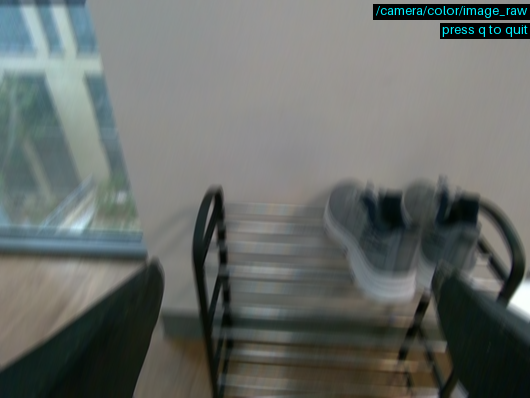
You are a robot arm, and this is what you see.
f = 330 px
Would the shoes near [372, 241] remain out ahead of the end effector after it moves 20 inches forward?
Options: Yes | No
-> No
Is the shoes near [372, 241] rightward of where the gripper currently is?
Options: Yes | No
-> Yes
